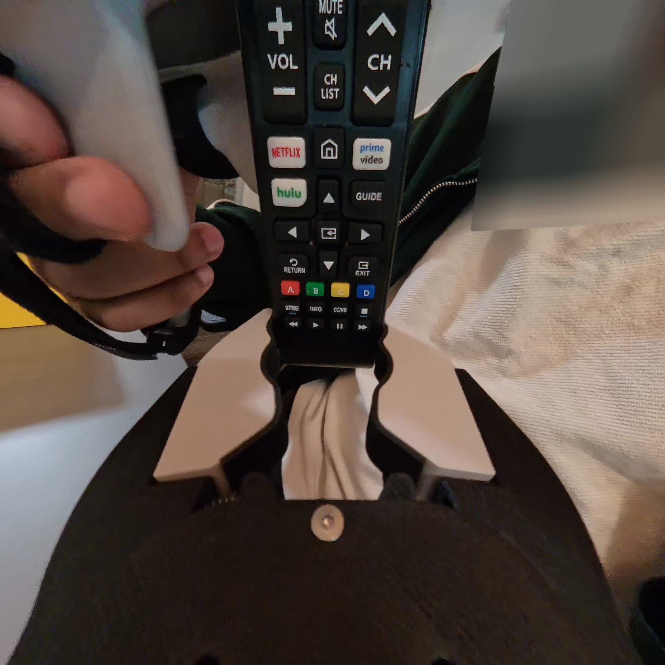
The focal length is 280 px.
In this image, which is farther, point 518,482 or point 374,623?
point 518,482

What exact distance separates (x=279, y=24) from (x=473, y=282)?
21.6cm

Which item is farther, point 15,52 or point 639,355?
point 639,355

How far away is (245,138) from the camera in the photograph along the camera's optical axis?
4.39 inches

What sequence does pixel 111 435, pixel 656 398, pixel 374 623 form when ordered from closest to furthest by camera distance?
pixel 374 623, pixel 656 398, pixel 111 435

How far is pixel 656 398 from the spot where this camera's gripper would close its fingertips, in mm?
192

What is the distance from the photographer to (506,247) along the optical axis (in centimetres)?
22.0

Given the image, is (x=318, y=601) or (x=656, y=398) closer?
(x=318, y=601)

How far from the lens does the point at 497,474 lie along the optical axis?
61mm

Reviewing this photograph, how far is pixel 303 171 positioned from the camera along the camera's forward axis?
81 mm

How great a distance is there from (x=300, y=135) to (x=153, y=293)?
8.6cm

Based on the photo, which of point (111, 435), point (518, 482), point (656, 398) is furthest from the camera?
point (111, 435)

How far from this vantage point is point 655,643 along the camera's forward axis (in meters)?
0.14

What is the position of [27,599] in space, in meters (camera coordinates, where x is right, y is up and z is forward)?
(-0.141, -0.123, 0.129)

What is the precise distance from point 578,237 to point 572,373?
9.2 centimetres

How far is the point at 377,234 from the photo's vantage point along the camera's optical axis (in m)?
0.09

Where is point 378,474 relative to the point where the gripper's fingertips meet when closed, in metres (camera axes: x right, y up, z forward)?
(0.038, -0.122, 0.077)

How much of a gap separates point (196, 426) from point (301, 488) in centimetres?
21.3

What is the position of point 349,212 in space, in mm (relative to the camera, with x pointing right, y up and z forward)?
(5, 37, 86)

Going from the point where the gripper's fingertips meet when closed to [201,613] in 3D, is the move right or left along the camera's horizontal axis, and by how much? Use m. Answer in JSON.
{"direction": "left", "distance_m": 0.017}

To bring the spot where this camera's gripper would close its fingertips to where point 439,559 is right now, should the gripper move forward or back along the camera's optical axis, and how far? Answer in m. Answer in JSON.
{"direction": "back", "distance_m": 0.099}

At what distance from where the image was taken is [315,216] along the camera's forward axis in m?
0.09

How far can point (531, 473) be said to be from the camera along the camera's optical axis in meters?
0.06

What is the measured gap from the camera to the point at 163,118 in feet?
0.19

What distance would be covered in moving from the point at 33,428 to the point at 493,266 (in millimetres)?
359

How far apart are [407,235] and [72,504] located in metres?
0.31

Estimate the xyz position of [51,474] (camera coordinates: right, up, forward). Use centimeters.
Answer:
(-17.4, -8.8, 17.3)
